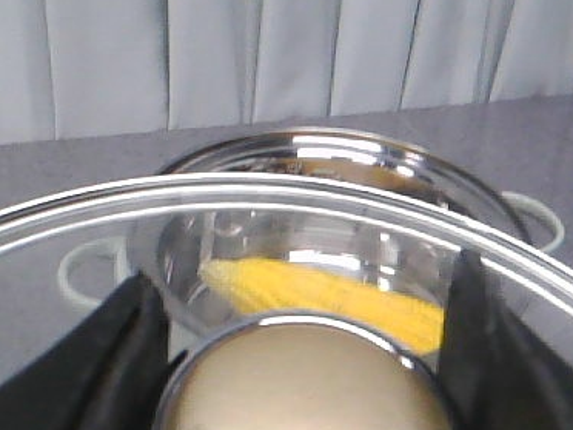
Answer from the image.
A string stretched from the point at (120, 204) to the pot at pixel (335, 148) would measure 0.341 m.
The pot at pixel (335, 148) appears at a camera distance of 0.530 m.
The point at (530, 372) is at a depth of 0.092 m.
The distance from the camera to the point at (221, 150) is 0.505 m.
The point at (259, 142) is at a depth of 0.519 m.
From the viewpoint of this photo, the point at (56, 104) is 0.755 m away.
